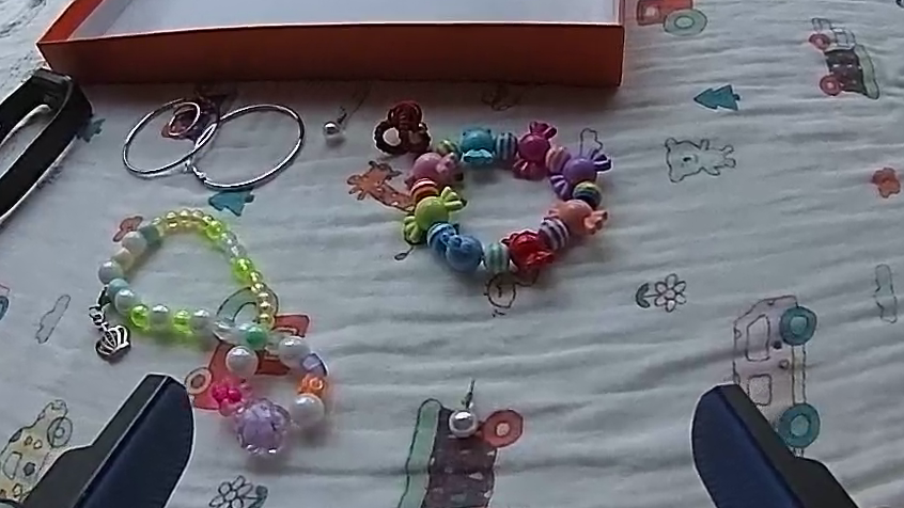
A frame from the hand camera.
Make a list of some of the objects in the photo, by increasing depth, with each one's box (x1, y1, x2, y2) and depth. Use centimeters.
1. colorful candy bead bracelet: [98, 209, 329, 456]; 17.0 cm
2. small purple beaded ring: [186, 352, 331, 457]; 17.1 cm
3. green beaded bracelet: [97, 209, 309, 365]; 19.8 cm
4. colorful candy bead bracelet: [403, 122, 611, 279]; 22.8 cm

